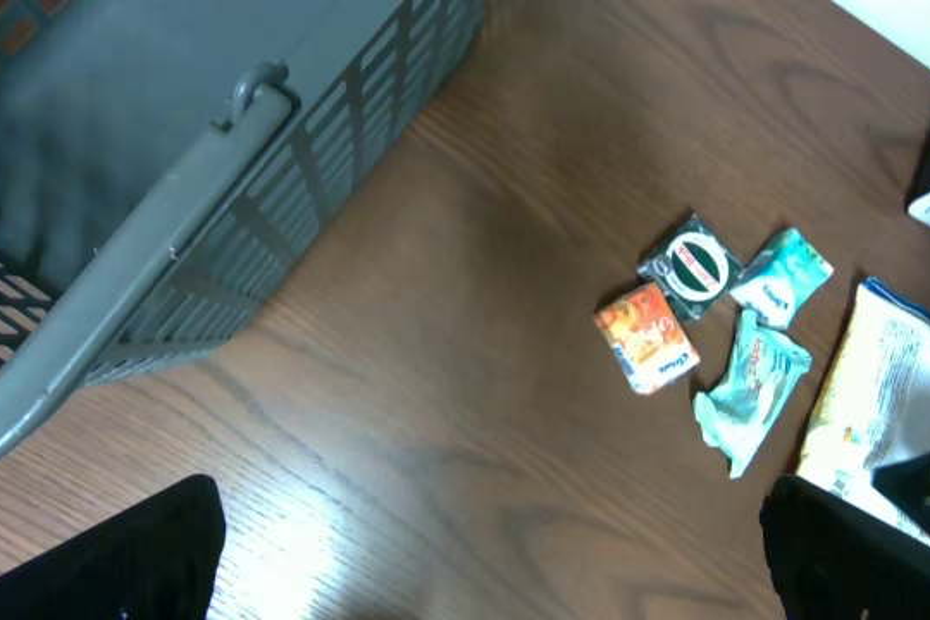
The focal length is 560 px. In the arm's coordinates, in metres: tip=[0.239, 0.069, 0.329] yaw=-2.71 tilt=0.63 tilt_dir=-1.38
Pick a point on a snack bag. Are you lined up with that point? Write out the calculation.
Snack bag: pixel (639, 326)
Spot straight below the gripper: (409, 419)
Offset right in the image ≈ 0.171 m
Offset up in the image ≈ 0.073 m
Image right, in the arm's axes = (cos(yaw), sin(yaw)) = (cos(-2.71), sin(-2.71)) = (-0.908, -0.418)
Image up, in the arm's axes = (-sin(yaw), cos(yaw)) = (0.418, -0.908)
Move = offset right × image right + offset up × image up = 0.171 × (-0.908, -0.418) + 0.073 × (0.418, -0.908) = (-0.125, -0.138) m
New position = tip + move = (0.239, 0.069) + (-0.125, -0.138) = (0.114, -0.069) m
Distance to move = √((-0.125)² + (-0.138)²) = 0.186 m
Lined up (within 0.02 m)? 0.186 ≥ 0.02, so no
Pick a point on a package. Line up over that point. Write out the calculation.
Package: pixel (737, 410)
Spot straight below the gripper: (409, 419)
Offset right in the image ≈ 0.257 m
Offset up in the image ≈ 0.010 m
Image right, in the arm's axes = (cos(yaw), sin(yaw)) = (cos(-2.71), sin(-2.71)) = (-0.908, -0.418)
Image up, in the arm's axes = (-sin(yaw), cos(yaw)) = (0.418, -0.908)
Move = offset right × image right + offset up × image up = 0.257 × (-0.908, -0.418) + 0.010 × (0.418, -0.908) = (-0.229, -0.117) m
New position = tip + move = (0.239, 0.069) + (-0.229, -0.117) = (0.010, -0.048) m
Distance to move = √((-0.229)² + (-0.117)²) = 0.257 m
Already lined up (within 0.02 m)? 0.257 ≥ 0.02, so no
